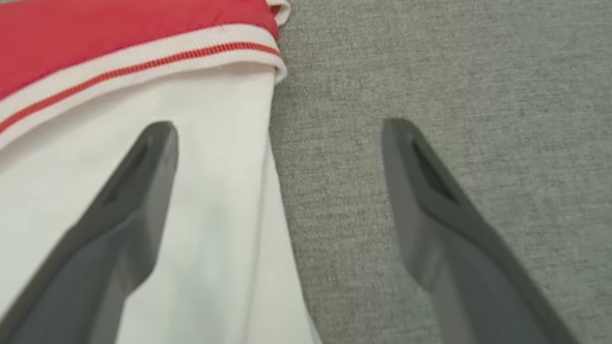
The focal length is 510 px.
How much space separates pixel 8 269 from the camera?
0.144m

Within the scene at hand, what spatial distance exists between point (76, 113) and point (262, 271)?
8.0 cm

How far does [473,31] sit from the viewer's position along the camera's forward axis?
17.8cm

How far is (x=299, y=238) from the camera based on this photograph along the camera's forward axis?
0.494 feet

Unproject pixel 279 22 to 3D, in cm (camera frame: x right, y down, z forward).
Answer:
(-0.9, -5.3, 17.7)

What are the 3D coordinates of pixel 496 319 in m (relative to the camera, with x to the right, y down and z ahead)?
(0.025, 0.019, 0.072)

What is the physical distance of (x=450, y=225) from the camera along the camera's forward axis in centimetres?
8.4

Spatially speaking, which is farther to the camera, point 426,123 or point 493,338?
point 426,123

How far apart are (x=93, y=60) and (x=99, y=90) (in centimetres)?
1.2

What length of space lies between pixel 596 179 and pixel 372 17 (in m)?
0.086

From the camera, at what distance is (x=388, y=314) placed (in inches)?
5.70

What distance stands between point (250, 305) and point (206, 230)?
0.024m

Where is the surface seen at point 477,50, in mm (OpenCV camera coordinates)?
(59, -42, 176)

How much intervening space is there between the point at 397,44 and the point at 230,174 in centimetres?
7.4

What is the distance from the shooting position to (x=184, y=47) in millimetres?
160

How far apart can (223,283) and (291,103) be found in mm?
60

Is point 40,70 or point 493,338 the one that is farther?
point 40,70

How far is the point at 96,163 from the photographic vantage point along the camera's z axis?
6.13 inches

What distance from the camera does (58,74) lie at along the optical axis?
160mm

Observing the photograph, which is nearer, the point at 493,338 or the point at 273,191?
the point at 493,338

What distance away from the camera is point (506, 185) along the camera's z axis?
15.8cm
